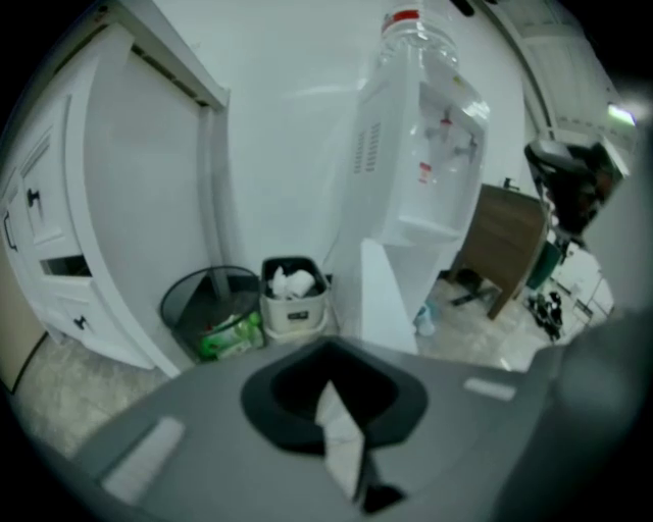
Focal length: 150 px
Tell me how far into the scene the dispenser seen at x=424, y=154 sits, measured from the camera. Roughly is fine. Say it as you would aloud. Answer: Two hundred fifty-seven millimetres
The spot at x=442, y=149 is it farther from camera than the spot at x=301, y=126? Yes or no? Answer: No
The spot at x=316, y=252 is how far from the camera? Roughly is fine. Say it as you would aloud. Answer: Six hundred forty-one millimetres
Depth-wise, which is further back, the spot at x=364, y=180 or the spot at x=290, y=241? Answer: The spot at x=290, y=241
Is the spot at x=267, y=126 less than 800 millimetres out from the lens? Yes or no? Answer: Yes
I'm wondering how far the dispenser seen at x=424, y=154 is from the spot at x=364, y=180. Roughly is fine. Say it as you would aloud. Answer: One hundred fifty-four millimetres
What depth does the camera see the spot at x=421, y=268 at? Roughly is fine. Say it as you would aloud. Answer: Four hundred sixty-six millimetres
